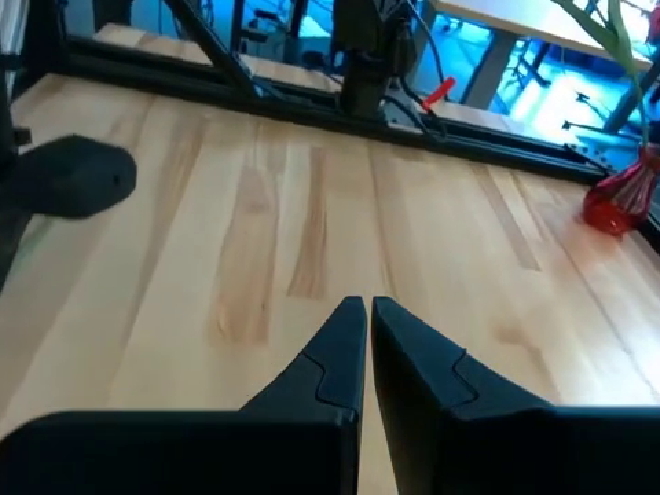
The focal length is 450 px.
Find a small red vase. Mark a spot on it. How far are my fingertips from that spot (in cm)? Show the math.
Where the fingertips would meet: pixel (377, 319), depth ≈ 10.9 cm
Small red vase: pixel (616, 211), depth ≈ 51.9 cm
Forward = object depth − fingertip depth = 51.9 − 10.9 = 41.0 cm
Right of the fingertips ≈ 32.0 cm
Down from the fingertips ≈ -5.6 cm
Total distance = √(forward² + right² + down²) = √(41.0² + 32.0² + (-5.6)²) = 52.3 cm
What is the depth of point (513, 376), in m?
0.333
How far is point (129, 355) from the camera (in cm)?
27.2
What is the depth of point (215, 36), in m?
0.484
